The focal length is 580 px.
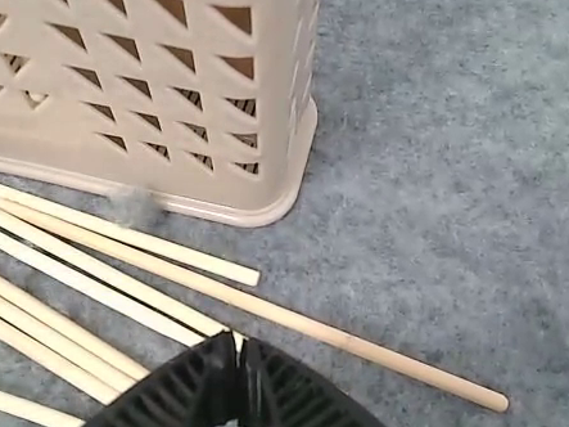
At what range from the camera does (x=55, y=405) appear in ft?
0.59

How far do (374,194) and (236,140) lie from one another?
6.8cm

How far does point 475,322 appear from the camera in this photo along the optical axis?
0.652 ft

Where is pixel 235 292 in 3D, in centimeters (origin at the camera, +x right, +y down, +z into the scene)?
(-1.7, 2.7, 19.8)

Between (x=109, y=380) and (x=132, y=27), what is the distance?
0.346 feet

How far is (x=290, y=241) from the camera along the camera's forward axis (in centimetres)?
21.2

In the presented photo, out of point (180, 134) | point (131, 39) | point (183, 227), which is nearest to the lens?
point (131, 39)

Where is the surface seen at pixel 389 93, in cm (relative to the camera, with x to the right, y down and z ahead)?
(4.4, -5.0, 24.8)

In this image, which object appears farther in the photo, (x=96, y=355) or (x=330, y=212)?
(x=330, y=212)

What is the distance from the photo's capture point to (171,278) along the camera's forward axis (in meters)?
0.20

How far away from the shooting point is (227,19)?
139mm

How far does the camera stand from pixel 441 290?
8.03 inches

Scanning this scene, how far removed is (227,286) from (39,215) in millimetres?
75

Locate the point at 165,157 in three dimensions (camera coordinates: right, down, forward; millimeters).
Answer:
(-40, -19, 194)

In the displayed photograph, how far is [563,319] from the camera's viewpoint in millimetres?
200

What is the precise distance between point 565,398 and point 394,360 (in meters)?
0.06

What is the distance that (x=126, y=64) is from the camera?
0.519 feet

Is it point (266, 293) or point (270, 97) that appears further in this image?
point (266, 293)

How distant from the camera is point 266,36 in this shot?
144 millimetres

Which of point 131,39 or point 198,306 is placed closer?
point 131,39

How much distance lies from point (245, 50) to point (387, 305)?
10.1cm

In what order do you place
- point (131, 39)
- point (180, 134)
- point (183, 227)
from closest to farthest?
point (131, 39) → point (180, 134) → point (183, 227)

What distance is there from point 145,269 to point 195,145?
0.05 metres
